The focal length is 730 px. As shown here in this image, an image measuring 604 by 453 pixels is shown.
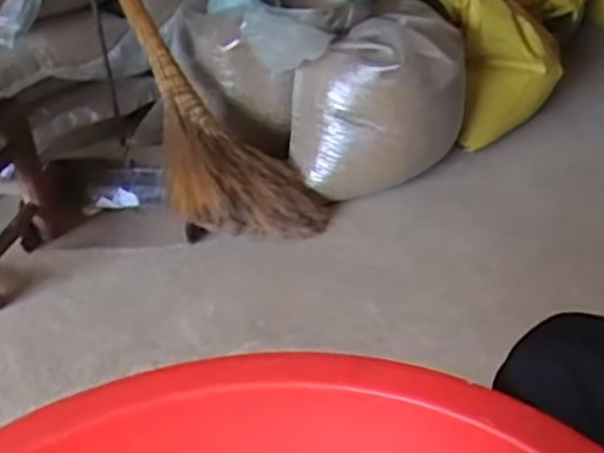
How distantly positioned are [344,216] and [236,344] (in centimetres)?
43.4

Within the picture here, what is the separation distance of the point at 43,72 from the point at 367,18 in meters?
0.705

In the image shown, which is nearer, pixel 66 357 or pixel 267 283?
pixel 66 357

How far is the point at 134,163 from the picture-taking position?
1.622 meters

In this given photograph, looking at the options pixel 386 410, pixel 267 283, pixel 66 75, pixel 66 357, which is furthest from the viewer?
pixel 66 75

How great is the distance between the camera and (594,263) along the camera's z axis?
53.62 inches

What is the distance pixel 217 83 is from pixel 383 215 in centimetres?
45.7

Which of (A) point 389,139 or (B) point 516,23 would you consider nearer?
(A) point 389,139

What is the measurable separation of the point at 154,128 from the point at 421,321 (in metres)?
0.910

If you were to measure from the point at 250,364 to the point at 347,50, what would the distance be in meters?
1.045

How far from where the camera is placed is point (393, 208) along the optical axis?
1572 mm

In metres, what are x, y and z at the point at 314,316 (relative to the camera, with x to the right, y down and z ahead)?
(0.022, 0.155, 1.258)

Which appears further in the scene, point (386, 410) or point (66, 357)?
point (66, 357)

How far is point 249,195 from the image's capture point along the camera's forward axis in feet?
4.685

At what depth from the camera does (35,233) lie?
1462 millimetres

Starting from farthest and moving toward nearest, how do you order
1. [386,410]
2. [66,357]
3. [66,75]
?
1. [66,75]
2. [66,357]
3. [386,410]

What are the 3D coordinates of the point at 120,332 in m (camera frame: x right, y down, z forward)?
(-0.285, 0.167, 1.183)

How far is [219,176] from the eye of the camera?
1.422 meters

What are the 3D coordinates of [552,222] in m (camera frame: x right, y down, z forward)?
(0.533, -0.007, 1.513)

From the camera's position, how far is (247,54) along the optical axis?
58.77 inches

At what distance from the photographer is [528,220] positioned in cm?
153.8

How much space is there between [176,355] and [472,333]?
492 mm

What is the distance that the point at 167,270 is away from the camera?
1.363 m
